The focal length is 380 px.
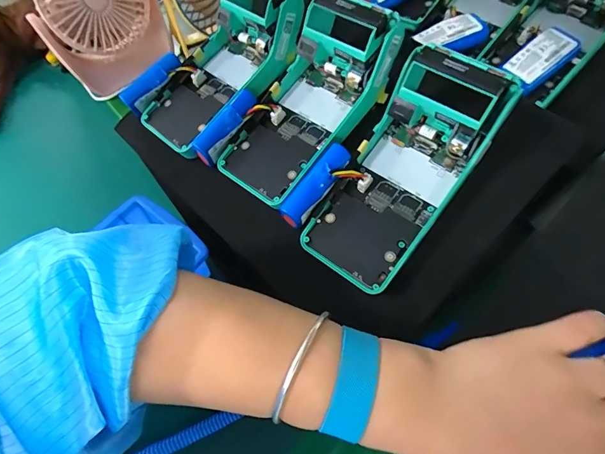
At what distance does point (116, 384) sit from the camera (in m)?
0.170

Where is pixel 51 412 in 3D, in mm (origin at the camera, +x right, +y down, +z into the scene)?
(-112, 82, 165)

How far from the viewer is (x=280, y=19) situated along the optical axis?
32.5cm

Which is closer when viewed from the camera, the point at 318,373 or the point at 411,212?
the point at 318,373

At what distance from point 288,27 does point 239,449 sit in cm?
35.0

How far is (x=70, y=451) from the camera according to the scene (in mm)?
169

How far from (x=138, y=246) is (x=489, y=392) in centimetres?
19.4

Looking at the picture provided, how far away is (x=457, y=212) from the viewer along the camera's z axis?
0.288m

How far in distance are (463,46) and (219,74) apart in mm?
239

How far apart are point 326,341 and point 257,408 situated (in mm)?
55

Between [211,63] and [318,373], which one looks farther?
[211,63]

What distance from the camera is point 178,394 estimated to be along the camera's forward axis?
0.195 metres

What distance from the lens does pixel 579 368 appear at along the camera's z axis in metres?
0.193

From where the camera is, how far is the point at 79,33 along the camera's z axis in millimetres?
410

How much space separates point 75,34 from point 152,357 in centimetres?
40.2

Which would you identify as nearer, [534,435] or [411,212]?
[534,435]

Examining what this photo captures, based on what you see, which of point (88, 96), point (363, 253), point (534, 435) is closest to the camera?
point (534, 435)

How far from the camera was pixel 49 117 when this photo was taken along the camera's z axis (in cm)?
48.5

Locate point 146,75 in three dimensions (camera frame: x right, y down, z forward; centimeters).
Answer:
(-14.8, -14.4, 35.6)

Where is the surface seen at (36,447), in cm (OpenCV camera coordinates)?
(-11.9, 9.9, 16.6)

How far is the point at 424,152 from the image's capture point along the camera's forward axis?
0.299 meters

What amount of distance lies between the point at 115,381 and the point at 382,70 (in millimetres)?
280

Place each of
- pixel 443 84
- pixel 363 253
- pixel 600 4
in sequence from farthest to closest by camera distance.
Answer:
pixel 600 4
pixel 443 84
pixel 363 253
